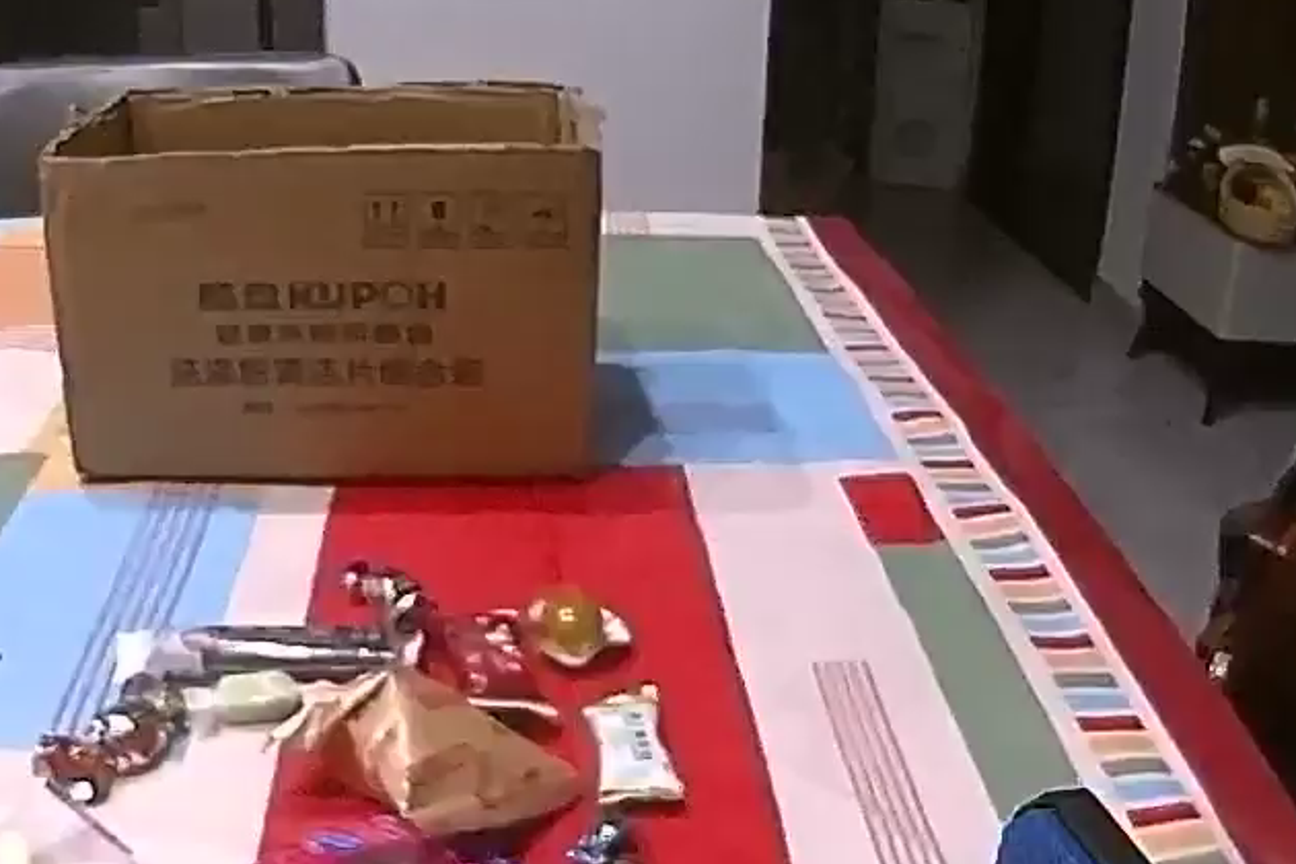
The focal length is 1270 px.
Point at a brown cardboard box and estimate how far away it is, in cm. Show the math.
Position in the image: (311, 286)
Endpoints: (55, 291), (597, 276)
Apparent span = sqrt((597 - 55)^2 + (291 - 276)^2) = 542 px
Actual span ≈ 22.9 cm
Depth = focal length * actual span / apparent span = 1270 * 22.9 / 542 = 53.7 cm
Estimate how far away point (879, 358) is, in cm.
69.3
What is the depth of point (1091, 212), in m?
2.866
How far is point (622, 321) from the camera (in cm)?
73.9
